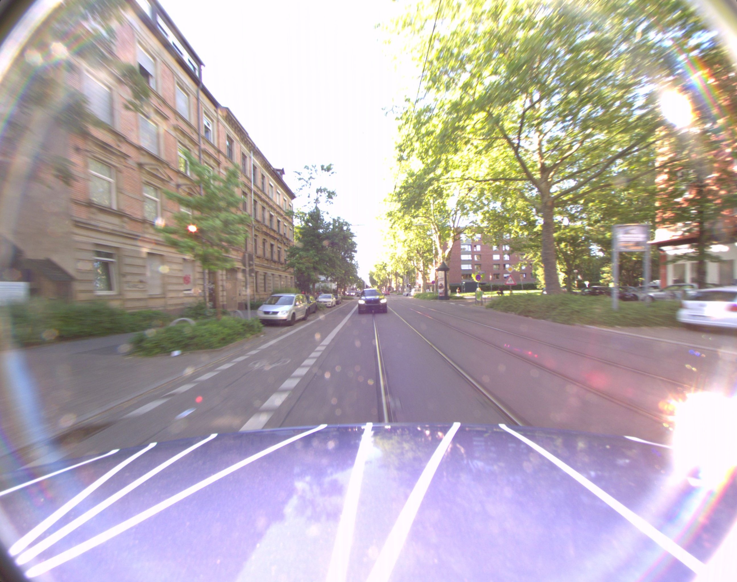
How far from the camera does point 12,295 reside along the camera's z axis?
7756mm

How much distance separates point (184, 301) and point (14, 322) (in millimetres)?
8613

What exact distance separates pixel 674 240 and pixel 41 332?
3368cm

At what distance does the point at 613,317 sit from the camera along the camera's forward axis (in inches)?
391

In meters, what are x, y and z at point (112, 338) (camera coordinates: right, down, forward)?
(-9.05, 1.56, 9.12)

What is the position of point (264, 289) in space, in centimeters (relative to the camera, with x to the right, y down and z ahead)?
(-1060, -48, 2606)

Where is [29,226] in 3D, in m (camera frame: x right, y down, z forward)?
(-12.25, -2.40, 9.31)

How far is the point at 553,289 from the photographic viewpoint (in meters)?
15.0

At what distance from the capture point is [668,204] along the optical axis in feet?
55.7

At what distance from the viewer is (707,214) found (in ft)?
42.9

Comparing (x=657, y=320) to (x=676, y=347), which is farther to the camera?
(x=657, y=320)

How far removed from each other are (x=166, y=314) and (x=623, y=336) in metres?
19.9

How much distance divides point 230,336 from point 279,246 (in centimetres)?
2408

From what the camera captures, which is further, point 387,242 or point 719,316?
point 387,242

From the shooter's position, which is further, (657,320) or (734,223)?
(734,223)

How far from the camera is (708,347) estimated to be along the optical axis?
22.6 ft

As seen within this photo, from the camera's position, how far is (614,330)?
31.3ft

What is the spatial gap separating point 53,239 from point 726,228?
33.6 m

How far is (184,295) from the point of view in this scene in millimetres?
15031

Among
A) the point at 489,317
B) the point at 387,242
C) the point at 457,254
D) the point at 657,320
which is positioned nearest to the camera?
the point at 657,320

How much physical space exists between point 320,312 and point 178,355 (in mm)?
15113

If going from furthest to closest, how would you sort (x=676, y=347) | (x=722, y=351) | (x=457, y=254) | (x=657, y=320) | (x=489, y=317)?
(x=457, y=254)
(x=489, y=317)
(x=657, y=320)
(x=676, y=347)
(x=722, y=351)

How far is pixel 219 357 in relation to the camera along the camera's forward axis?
7.31 meters
